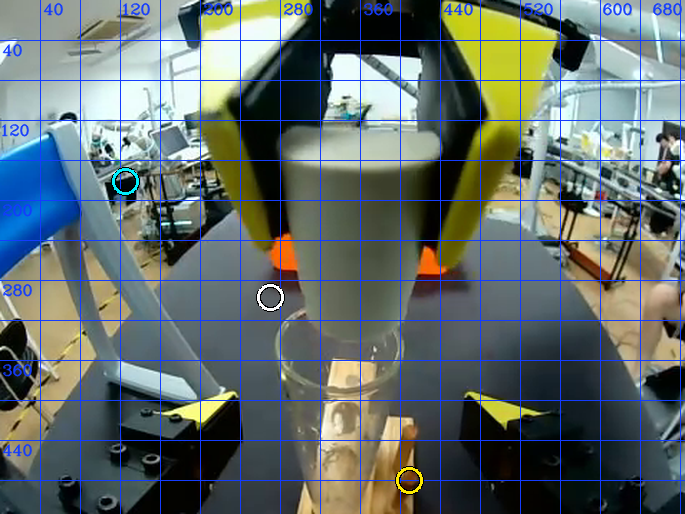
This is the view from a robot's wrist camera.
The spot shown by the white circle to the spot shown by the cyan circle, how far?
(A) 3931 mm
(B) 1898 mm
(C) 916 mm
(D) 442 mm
A
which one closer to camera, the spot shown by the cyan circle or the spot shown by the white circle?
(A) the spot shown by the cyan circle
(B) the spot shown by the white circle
B
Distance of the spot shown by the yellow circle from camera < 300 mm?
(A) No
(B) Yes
B
